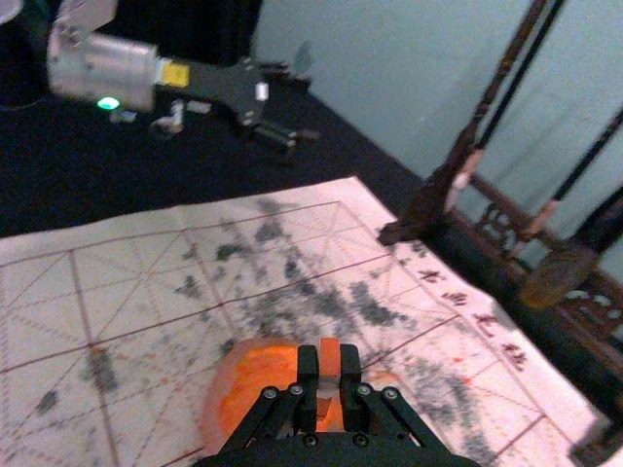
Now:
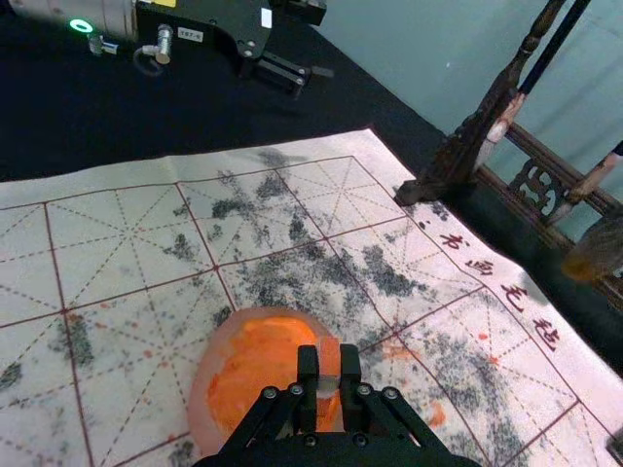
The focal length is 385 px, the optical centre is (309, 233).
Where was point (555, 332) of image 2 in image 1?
[522, 354]
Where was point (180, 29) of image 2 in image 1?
[190, 104]
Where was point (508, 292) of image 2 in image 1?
[480, 320]
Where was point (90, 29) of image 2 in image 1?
[115, 105]
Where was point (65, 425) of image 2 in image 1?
[96, 443]
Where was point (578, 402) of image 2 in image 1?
[543, 416]
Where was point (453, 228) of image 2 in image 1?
[429, 264]
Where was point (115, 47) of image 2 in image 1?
[133, 115]
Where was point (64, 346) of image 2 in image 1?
[92, 376]
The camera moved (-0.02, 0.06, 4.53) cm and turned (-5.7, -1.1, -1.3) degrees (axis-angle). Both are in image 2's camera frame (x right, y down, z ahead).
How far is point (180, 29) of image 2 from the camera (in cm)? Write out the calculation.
Same point in image 1: (190, 104)
Lens distortion: small
With the camera's turn undone = (190, 104) rotated by (5.7, 1.1, 1.3) degrees = (197, 58)
Parallax in y = 58 - 29 = 29 px
Pixels from centre = 58 - 233 = -175 px
Depth = (focal length * move down - pixels from centre * move ahead) / parallax = (385 * 0.06 - (-175) * 4.53) / 29 = (23.1 - (-792.75)) / 29 = 815.85 / 29 = 28.1 cm
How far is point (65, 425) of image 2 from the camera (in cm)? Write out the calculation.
Same point in image 1: (96, 443)
Lens distortion: small
With the camera's turn undone = (96, 443) rotated by (5.7, 1.1, 1.3) degrees = (111, 389)
Parallax in x = 111 - 65 = 46 px
Pixels from centre = 111 - 309 = -198 px
Depth = (focal length * move right - pixels from centre * move ahead) / parallax = (385 * (-0.02) - (-198) * 4.53) / 46 = (-7.7 - (-896.94)) / 46 = 889.24 / 46 = 19.3 cm
